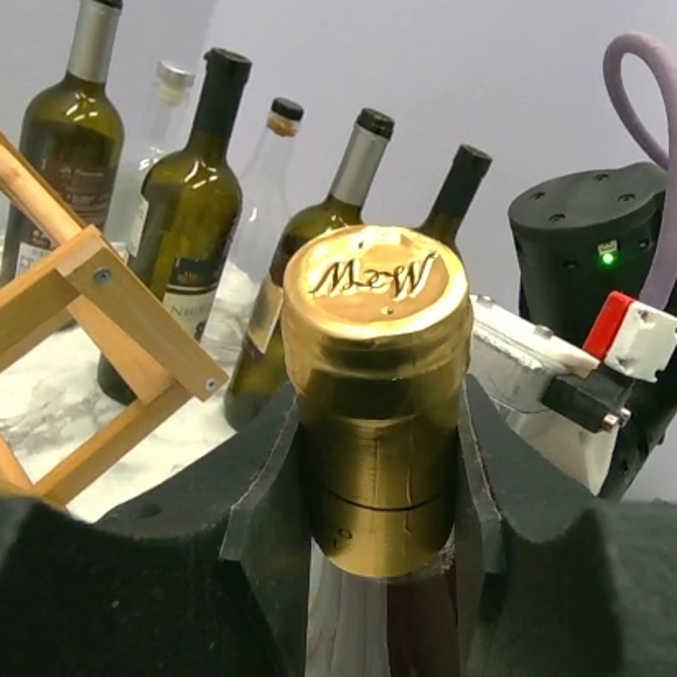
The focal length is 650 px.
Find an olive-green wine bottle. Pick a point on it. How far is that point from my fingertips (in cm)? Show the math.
Where the fingertips would meet: pixel (388, 390), depth ≈ 14.9 cm
Olive-green wine bottle: pixel (186, 216), depth ≈ 46.8 cm
Forward = object depth − fingertip depth = 46.8 − 14.9 = 31.9 cm
Right of the fingertips ≈ -16.1 cm
Down from the fingertips ≈ -8.5 cm
Distance = √(forward² + right² + down²) = √(31.9² + (-16.1)² + (-8.5)²) = 36.7 cm
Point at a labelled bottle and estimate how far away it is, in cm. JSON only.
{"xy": [264, 183], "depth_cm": 59.0}
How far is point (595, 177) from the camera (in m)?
0.262
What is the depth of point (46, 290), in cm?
25.3
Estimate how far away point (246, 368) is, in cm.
54.6
